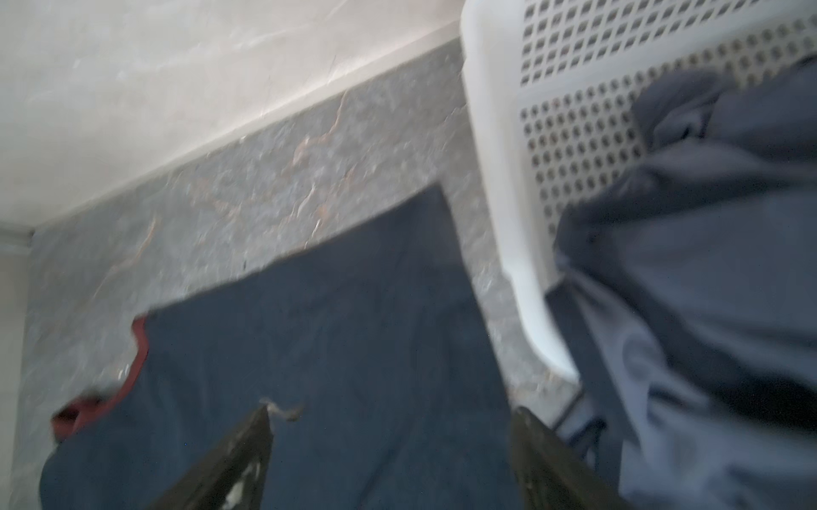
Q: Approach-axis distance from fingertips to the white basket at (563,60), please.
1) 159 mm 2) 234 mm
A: 2)
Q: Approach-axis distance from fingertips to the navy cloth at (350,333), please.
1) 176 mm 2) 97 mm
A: 1)
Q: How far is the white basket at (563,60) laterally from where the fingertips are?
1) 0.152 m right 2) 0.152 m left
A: 1)
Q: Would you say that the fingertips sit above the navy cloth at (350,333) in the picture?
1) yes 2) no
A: 2)
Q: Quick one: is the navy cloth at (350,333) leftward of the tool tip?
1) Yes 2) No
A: 1)
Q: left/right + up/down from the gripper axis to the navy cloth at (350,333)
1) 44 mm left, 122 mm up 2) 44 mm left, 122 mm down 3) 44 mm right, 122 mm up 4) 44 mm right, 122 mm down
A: 2)
